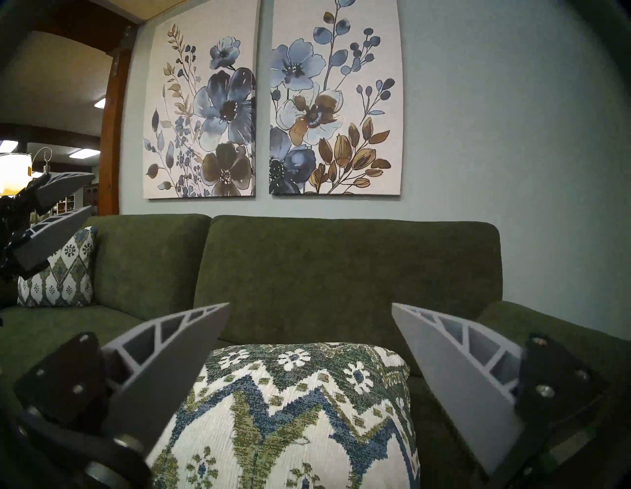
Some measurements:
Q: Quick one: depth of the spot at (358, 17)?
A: 36.7 in
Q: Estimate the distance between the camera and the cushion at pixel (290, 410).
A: 8.7 in
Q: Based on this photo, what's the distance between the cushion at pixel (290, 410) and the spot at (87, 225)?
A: 56.6 in
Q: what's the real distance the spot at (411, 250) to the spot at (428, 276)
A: 3.4 in
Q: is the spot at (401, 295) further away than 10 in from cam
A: yes
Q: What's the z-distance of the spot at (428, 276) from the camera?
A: 25.1 in
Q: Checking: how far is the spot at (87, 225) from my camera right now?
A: 41.9 in
